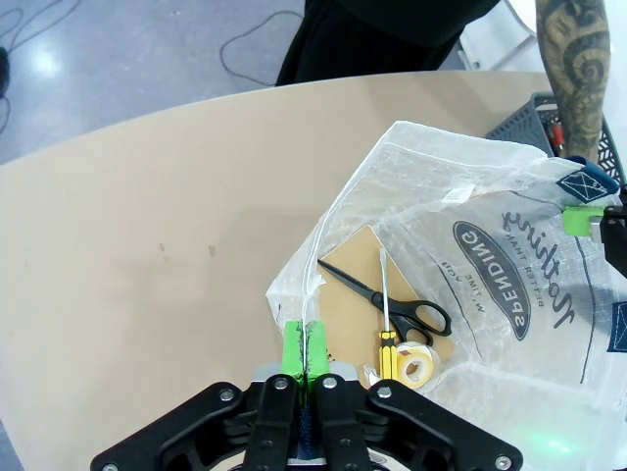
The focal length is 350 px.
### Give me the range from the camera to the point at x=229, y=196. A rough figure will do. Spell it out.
Forty-one centimetres.

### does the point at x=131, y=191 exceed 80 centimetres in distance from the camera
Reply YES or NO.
NO.

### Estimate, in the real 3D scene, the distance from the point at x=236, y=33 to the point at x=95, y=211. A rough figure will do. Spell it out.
One hundred fifty centimetres.

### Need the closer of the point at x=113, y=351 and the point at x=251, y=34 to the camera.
The point at x=113, y=351.

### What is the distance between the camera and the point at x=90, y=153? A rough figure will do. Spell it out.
Thirty-eight centimetres.

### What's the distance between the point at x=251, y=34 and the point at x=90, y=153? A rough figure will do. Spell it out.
One hundred forty-five centimetres.

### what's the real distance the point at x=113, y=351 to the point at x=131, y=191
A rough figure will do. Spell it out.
Nineteen centimetres.

